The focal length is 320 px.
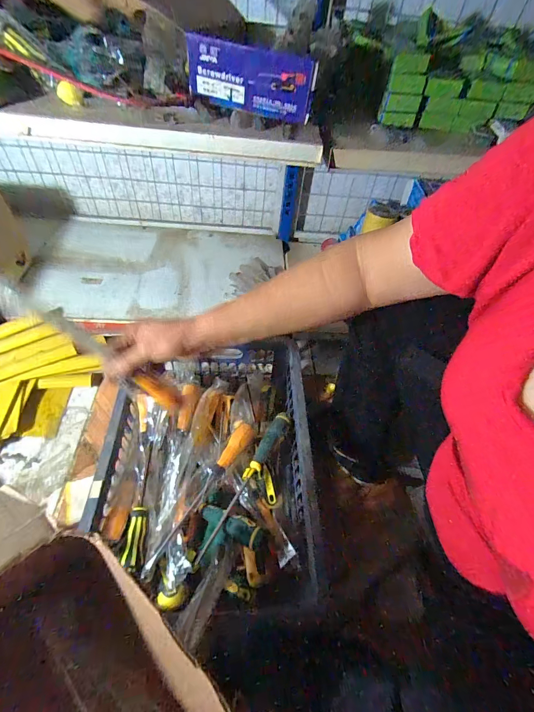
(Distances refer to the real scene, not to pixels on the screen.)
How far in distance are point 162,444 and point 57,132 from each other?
18.32 inches

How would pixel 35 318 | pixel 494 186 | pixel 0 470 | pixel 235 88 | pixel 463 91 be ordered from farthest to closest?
pixel 35 318 → pixel 0 470 → pixel 463 91 → pixel 235 88 → pixel 494 186

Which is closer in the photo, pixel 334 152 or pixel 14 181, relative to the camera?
pixel 334 152

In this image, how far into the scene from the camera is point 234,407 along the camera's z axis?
1.927 ft

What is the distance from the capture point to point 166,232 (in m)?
0.937

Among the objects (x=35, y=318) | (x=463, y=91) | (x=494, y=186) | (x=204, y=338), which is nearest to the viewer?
(x=494, y=186)

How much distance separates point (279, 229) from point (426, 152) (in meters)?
0.555

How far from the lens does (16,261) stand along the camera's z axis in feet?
2.421

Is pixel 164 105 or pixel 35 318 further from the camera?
pixel 35 318

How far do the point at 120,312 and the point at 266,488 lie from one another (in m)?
0.515

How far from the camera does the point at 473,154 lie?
50.6 cm

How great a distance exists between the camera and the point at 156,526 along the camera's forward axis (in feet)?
1.451

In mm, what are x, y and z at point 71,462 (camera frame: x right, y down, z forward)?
(-377, 206, 626)

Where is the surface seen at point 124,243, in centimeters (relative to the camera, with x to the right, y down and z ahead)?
(-39.0, -30.9, 88.9)

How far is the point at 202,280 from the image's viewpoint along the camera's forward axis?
0.843m

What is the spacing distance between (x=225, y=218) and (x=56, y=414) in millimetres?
697

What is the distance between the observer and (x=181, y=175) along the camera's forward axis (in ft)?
2.869

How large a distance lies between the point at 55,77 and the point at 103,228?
1.748 ft

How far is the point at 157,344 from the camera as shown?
386mm

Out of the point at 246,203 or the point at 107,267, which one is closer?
the point at 107,267

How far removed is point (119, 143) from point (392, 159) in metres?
0.399

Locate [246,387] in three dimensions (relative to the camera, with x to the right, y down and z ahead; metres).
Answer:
(-0.039, 0.060, 0.612)

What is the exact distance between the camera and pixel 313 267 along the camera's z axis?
373 mm
